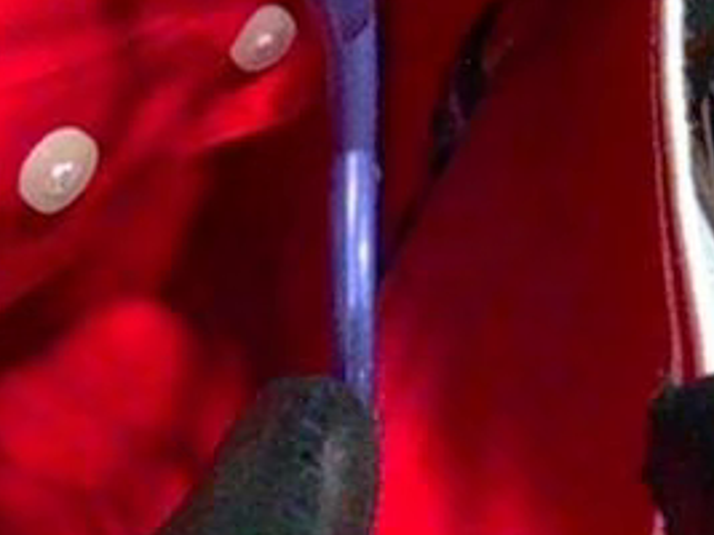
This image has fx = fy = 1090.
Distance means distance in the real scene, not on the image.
What's the as-the-crow-flies distance from the spot at 233,445 to the spot at 84,94? 80 mm.
which one closer to camera, the spot at 140,397 or the spot at 22,113? The spot at 22,113.
Let me know whether the spot at 41,124 is farther from the camera than 200 mm. No.
From where the camera sits, does the spot at 233,445 lie nearer than the spot at 84,94? Yes.
